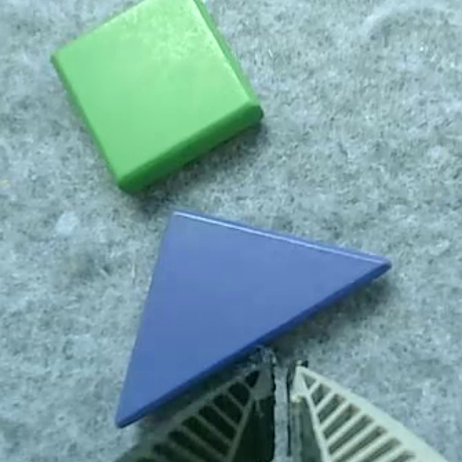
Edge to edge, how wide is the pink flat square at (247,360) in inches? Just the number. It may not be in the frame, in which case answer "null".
null
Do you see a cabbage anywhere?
No
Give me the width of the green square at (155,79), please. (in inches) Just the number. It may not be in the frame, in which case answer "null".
1.4
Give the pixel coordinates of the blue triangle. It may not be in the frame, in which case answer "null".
(229,305)
